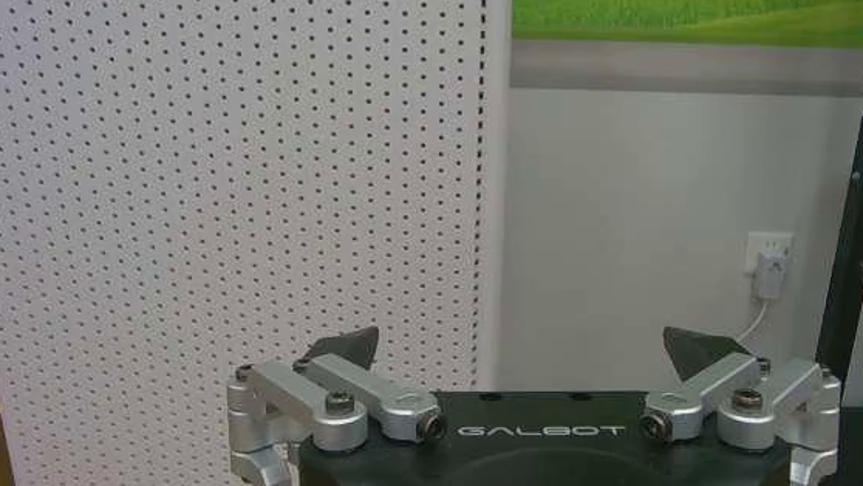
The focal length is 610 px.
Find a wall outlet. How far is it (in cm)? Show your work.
Pixel: (761, 243)
Edge pixels: (746, 253), (789, 253)
Size in the image = 789 - 746 = 43 px
Physical size ≈ 7.8 cm
Distance = focal length * physical size / size in the image = 610 * 7.8 / 43 = 110.7 cm
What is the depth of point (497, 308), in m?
0.64
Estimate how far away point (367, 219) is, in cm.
60.0
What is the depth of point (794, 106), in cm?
107.9
